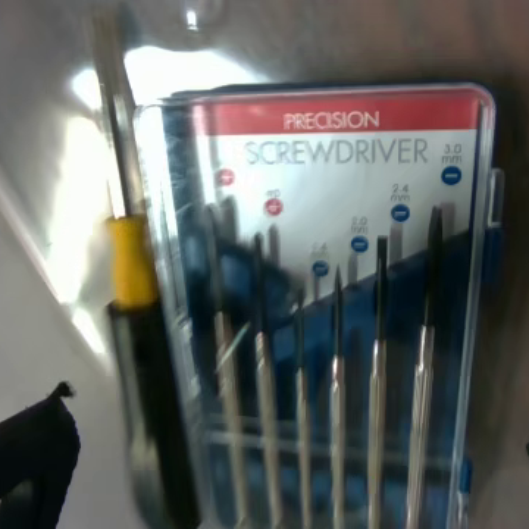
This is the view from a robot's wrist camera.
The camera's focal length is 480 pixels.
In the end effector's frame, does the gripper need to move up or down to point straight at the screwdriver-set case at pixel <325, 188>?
up
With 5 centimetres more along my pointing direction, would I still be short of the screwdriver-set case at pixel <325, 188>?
no
